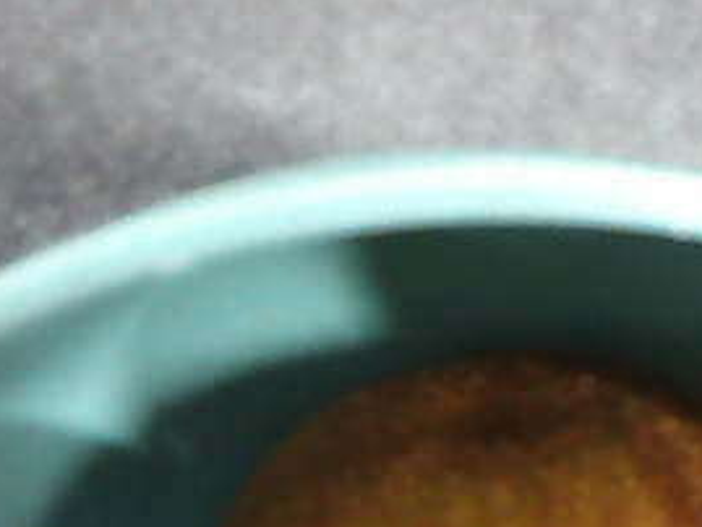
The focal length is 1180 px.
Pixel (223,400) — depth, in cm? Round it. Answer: About 12 cm.
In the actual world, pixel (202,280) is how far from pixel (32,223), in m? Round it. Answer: About 0.03 m.
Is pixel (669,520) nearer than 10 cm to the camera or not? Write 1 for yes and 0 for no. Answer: 1
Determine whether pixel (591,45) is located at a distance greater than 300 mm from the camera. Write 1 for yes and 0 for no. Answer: 0
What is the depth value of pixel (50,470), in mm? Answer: About 108 mm.
